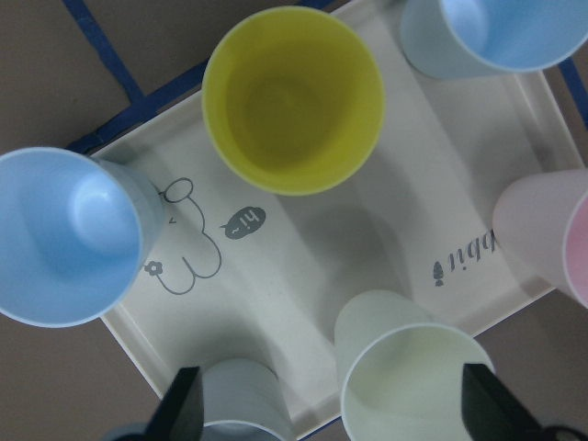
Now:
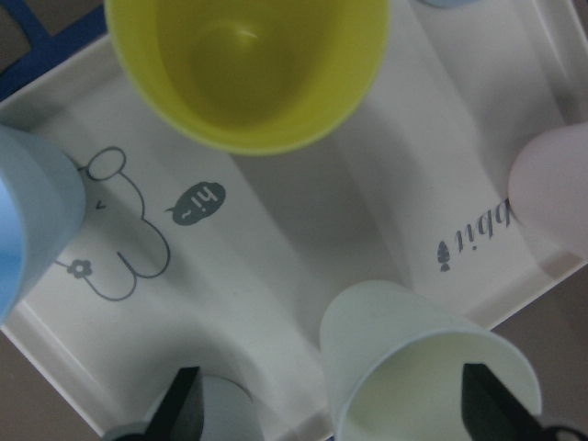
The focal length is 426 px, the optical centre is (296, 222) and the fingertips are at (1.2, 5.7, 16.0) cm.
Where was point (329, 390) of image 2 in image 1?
[339, 376]
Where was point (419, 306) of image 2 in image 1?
[409, 308]
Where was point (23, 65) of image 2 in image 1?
[124, 116]
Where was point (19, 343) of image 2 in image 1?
[109, 324]
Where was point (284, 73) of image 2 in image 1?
[314, 128]
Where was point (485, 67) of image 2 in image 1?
[475, 125]
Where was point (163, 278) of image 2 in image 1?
[215, 279]
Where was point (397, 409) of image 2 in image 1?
[391, 391]
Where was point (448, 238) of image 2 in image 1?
[442, 259]
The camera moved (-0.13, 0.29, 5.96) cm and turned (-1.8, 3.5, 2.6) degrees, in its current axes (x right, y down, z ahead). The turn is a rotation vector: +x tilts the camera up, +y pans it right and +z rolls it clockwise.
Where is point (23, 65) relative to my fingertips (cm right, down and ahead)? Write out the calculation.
Match in image 1: (124, 116)
Lens distortion: small
Corrected for the turn = (124, 116) rotated by (1.8, -3.5, -2.6) degrees = (86, 107)
Disparity in x = 86 − 23 = 63 px
Pixels from centre = 86 − 296 = -210 px
Depth = (focal length × move right − pixels from centre × move ahead) ÷ disparity = (426 × (-0.13) − (-210) × 5.96) ÷ 63 = (-55.38 − (-1251.6)) ÷ 63 = 1196.22 ÷ 63 = 19.0 cm
Right of the camera = (x − centre x) × depth ÷ focal length = (23 − 296) × 19.0 ÷ 426 = -12.2 cm
Down from the camera = (y − centre y) × depth ÷ focal length = (65 − 222) × 19.0 ÷ 426 = -7.0 cm
Offset = (right, down, depth) − fingertips = (-12.2, -7.0, 19.0) − (1.2, 5.7, 16.0) = (-13.4, -12.7, 3.0) cm
Between the fingers? no
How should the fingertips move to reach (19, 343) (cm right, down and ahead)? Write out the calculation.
Match in image 1: (109, 324)
Lens distortion: small
Corrected for the turn = (109, 324) rotated by (1.8, -3.5, -2.6) degrees = (83, 322)
Disparity in x = 83 − 19 = 64 px
Pixels from centre = 83 − 296 = -213 px
Depth = (focal length × move right − pixels from centre × move ahead) ÷ disparity = (426 × (-0.13) − (-213) × 5.96) ÷ 64 = (-55.38 − (-1269.48)) ÷ 64 = 1214.1 ÷ 64 = 19.0 cm
Right of the camera = (x − centre x) × depth ÷ focal length = (19 − 296) × 19.0 ÷ 426 = -12.4 cm
Down from the camera = (y − centre y) × depth ÷ focal length = (343 − 222) × 19.0 ÷ 426 = 5.4 cm
Offset = (right, down, depth) − fingertips = (-12.4, 5.4, 19.0) − (1.2, 5.7, 16.0) = (-13.6, -0.3, 3.0) cm
Between the fingers? no
